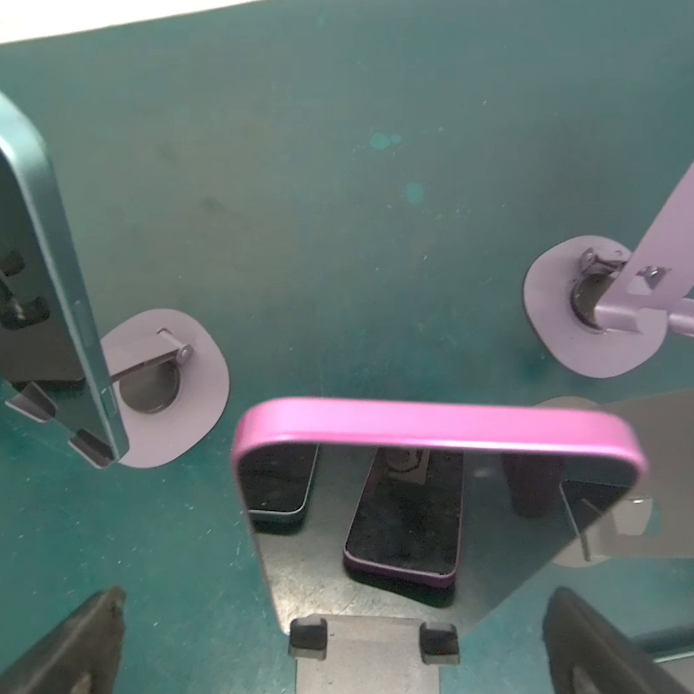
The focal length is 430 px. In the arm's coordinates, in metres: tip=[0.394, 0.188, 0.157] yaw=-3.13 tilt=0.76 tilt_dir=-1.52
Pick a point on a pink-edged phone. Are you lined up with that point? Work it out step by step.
Pink-edged phone: pixel (567, 457)
Where the gripper would land if lowered vertically: (332, 591)
Gap right in the picture ≈ 0.038 m
Gap up in the picture ≈ 0.028 m
Picture right, in the arm's axes = (cos(yaw), sin(yaw)) = (cos(-3.13), sin(-3.13)) = (-1.000, -0.012)
Picture up, in the arm's axes = (-sin(yaw), cos(yaw)) = (0.012, -1.000)
Move = gap right × picture right + gap up × picture up = 0.038 × (-1.000, -0.012) + 0.028 × (0.012, -1.000) = (-0.038, -0.028) m
New position = tip + move = (0.394, 0.188) + (-0.038, -0.028) = (0.356, 0.160) m
Length of the move = √((-0.038)² + (-0.028)²) = 0.047 m
Lined up (within 0.02 m)? 0.047 ≥ 0.02, so no
